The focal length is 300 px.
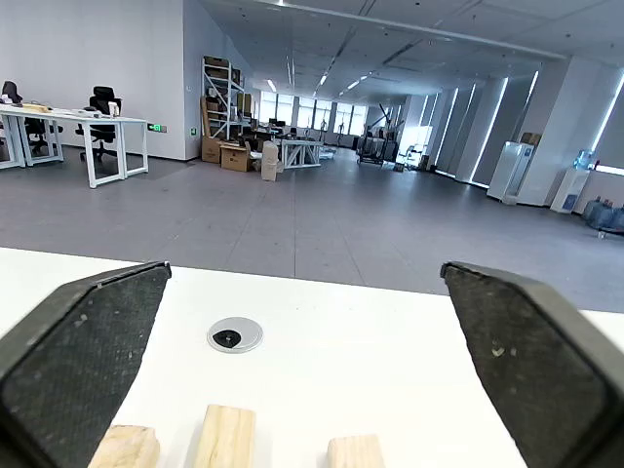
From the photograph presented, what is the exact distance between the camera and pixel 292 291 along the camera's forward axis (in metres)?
0.413

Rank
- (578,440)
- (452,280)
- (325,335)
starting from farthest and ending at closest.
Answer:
1. (325,335)
2. (452,280)
3. (578,440)

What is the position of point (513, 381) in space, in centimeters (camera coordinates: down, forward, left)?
(2.7, 6.2, -4.3)

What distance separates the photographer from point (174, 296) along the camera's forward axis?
14.32 inches

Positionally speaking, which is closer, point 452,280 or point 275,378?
point 452,280

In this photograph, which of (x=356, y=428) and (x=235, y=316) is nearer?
(x=356, y=428)

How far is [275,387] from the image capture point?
0.264 m

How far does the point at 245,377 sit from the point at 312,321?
0.112 meters

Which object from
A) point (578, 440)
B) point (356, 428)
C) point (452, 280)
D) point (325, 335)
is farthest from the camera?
point (325, 335)

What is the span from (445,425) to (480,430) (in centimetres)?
3.0

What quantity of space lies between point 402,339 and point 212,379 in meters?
0.214

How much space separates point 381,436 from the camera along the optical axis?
0.772ft

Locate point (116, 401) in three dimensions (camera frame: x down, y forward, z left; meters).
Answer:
(0.035, 0.069, 0.045)

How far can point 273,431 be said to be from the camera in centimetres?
22.7

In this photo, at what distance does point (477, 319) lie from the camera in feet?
0.251

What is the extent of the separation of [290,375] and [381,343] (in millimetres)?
117

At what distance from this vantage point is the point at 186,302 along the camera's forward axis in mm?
356

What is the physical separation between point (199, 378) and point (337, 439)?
131mm

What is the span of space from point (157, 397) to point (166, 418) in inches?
0.89

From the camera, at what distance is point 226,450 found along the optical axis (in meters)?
0.186

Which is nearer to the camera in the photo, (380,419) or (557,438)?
(557,438)

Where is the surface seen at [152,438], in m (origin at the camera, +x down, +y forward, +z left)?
(0.116, 0.185, 0.097)

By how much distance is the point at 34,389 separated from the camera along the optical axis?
0.047 meters
